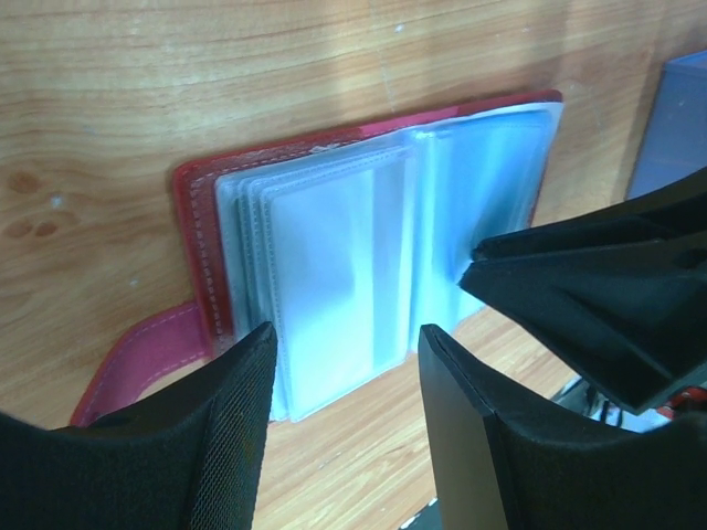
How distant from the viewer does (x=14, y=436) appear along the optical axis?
0.119 ft

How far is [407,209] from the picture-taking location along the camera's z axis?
0.166 m

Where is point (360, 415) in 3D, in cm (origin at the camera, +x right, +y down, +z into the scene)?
(0.3, 7.0, 22.2)

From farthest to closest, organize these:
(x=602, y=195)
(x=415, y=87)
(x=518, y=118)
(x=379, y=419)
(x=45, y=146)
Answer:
1. (x=602, y=195)
2. (x=379, y=419)
3. (x=518, y=118)
4. (x=415, y=87)
5. (x=45, y=146)

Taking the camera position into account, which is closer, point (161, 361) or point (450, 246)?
point (161, 361)

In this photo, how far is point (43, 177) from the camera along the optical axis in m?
0.102

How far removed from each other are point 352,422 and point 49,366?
0.441 feet

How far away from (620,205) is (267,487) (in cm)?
18.1

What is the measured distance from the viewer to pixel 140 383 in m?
0.138

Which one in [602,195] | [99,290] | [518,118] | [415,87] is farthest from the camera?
[602,195]

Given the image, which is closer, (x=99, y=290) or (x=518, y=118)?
(x=99, y=290)

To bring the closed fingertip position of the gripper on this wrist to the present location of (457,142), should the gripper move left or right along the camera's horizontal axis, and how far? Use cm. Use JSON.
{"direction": "right", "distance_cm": 3.8}

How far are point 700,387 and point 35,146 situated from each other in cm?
20.3

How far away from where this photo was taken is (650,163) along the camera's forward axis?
0.937 ft

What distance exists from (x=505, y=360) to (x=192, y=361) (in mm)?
211

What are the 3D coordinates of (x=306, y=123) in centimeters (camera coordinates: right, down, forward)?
(-1.3, -4.1, 13.7)

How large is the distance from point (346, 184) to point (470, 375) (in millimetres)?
71

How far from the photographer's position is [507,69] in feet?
0.596

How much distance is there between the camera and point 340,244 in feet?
0.501

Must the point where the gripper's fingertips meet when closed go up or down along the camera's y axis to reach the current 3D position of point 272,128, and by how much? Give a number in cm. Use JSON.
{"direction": "up", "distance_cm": 5.8}

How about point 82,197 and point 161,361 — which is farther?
point 161,361

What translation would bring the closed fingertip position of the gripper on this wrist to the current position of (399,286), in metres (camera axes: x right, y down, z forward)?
(0.018, -0.012, 0.032)

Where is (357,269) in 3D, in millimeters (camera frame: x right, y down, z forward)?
(1, 2, 162)

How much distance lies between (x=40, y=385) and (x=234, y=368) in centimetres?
6.0

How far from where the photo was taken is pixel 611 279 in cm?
16.1

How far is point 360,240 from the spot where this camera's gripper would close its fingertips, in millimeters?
30

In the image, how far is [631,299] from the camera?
0.162m
